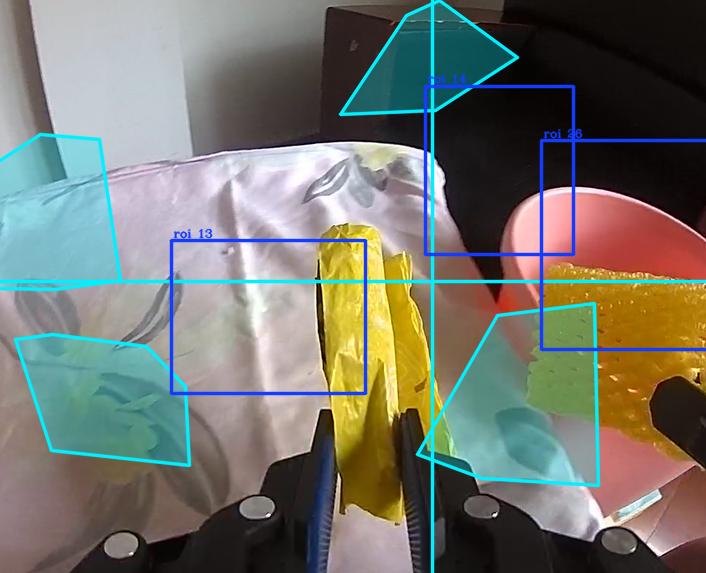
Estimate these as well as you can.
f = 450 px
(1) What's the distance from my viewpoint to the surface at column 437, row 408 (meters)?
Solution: 0.133 m
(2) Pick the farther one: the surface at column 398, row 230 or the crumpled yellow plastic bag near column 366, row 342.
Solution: the surface at column 398, row 230
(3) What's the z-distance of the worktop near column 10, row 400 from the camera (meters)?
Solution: 0.192 m
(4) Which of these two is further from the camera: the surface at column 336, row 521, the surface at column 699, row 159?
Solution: the surface at column 699, row 159
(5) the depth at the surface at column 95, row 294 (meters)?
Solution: 0.255 m
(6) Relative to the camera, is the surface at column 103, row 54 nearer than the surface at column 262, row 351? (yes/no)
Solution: no
